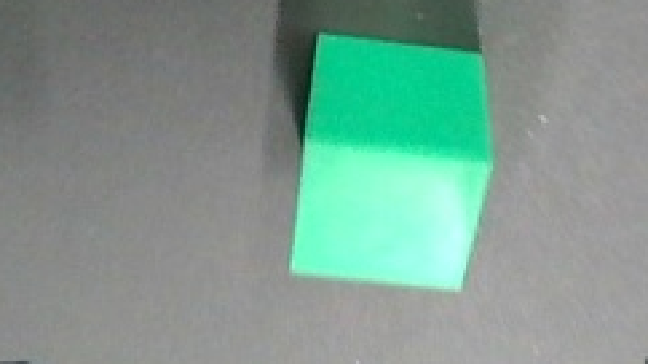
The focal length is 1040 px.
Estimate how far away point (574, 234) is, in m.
0.241
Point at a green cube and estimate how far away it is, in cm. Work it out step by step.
Pixel: (397, 119)
Endpoints: (384, 281), (409, 44)
Size in pixels = sqrt((409 - 384)**2 + (281 - 44)**2) = 238 px
Real size ~ 4.7 cm
Depth = focal length * real size / size in pixels = 1040 * 4.7 / 238 = 20.5 cm
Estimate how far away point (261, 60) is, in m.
0.213
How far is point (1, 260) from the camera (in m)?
0.246
